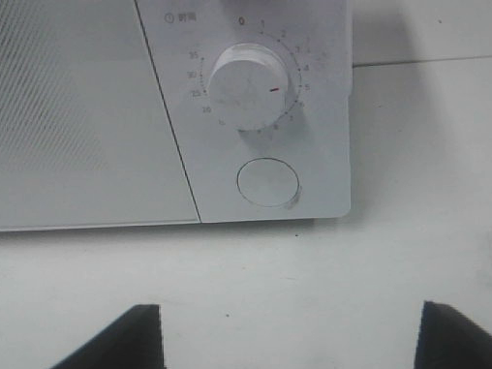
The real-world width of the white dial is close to 3.7 cm.
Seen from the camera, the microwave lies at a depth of 25.4 cm.
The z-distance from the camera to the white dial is 21.9 cm.
